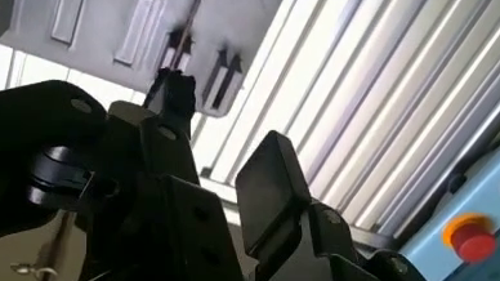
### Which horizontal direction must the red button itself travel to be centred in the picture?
left

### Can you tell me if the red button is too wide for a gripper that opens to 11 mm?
yes

